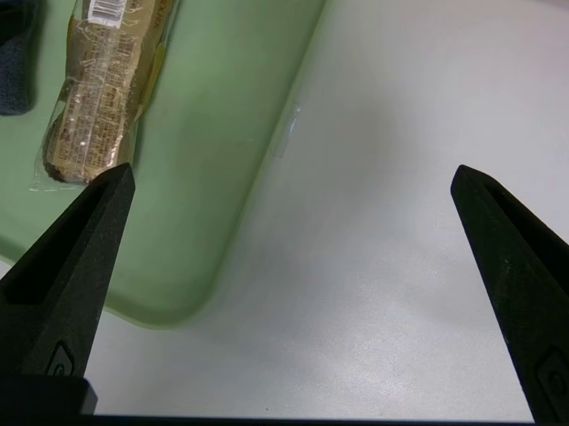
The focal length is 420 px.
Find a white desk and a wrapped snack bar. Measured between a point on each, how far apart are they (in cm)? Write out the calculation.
White desk: at (450, 92), depth ≈ 21.1 cm
Wrapped snack bar: at (104, 85), depth ≈ 20.3 cm
Difference across the image ≈ 17.2 cm
Depth difference = 21.1 − 20.3 = 0.8 cm
Total distance = √(difference across the image² + depth difference²) = √(17.2² + 0.8²) = 17.2 cm
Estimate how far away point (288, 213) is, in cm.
22.2
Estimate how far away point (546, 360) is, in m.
0.072
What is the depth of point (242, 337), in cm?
22.4
